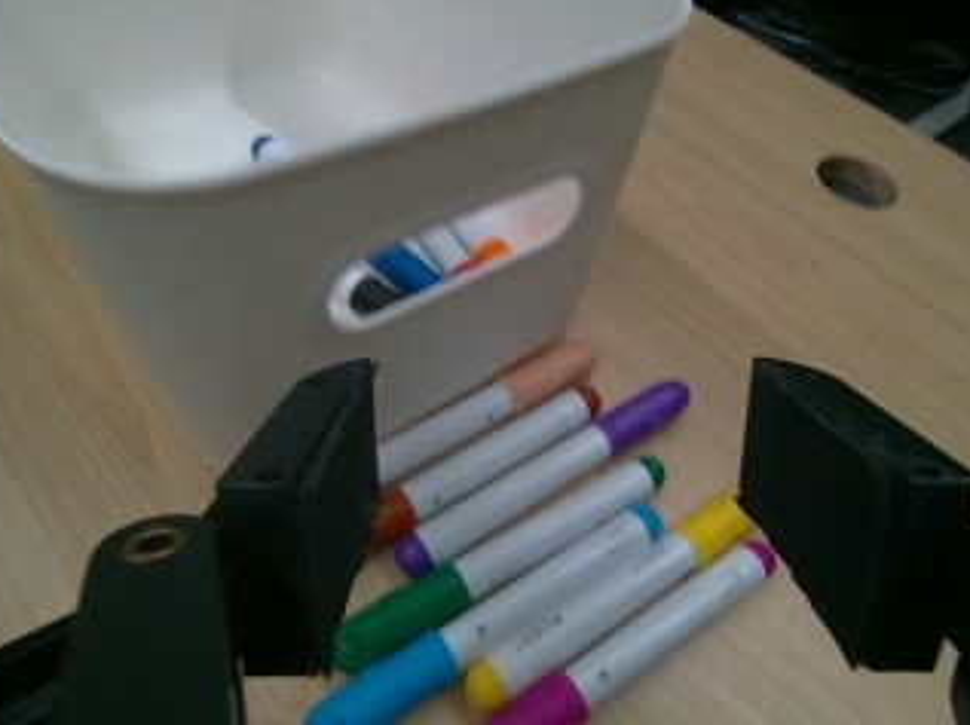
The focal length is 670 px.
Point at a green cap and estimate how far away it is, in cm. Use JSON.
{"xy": [429, 598], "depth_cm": 21.1}
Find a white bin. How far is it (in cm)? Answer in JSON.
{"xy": [371, 96], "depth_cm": 36.1}
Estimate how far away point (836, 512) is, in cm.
7.6
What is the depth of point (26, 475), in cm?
23.4
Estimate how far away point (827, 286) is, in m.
0.339
